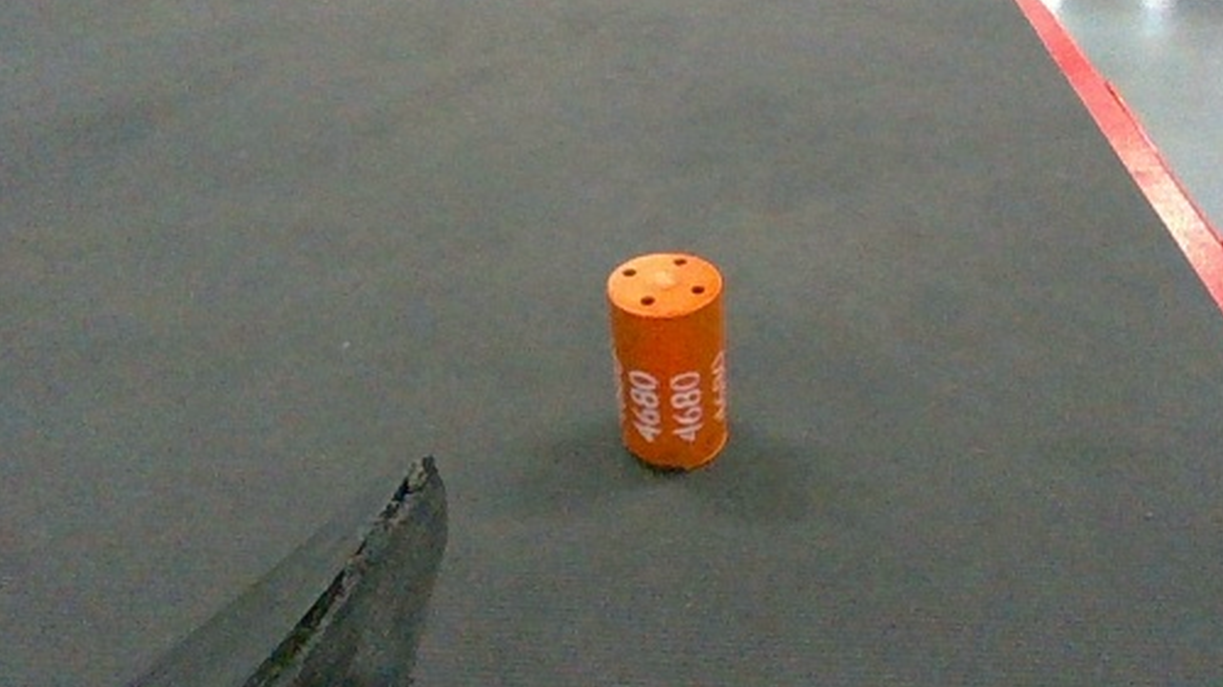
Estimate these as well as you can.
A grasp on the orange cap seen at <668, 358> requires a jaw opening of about 4.2 cm.
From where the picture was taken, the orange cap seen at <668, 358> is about 36.7 cm away.
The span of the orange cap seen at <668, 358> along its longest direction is 8.8 cm.
